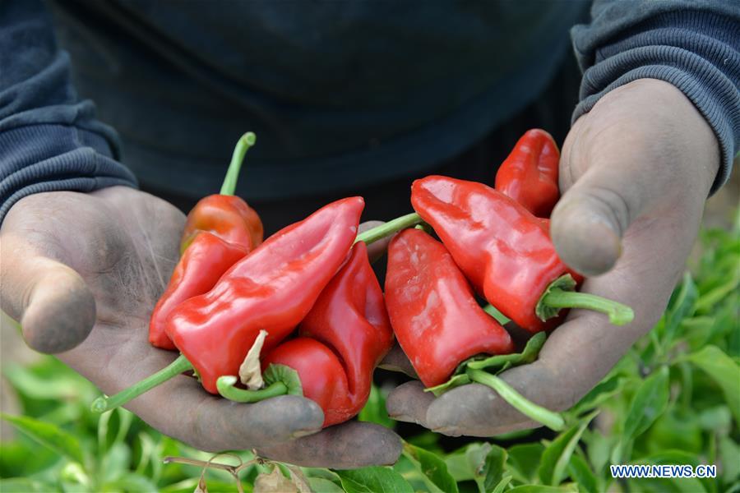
camera to the green pepper stem at x=141, y=385 distance pls
Measure in metres. No need to be exact.
0.46 m.
Range to the red chili pepper at x=505, y=251, in metres? No need to be exact.
0.49 m.
Need depth of pixel x=465, y=216 from the camera. Measure in metres. No need to be exact.
0.51 m.
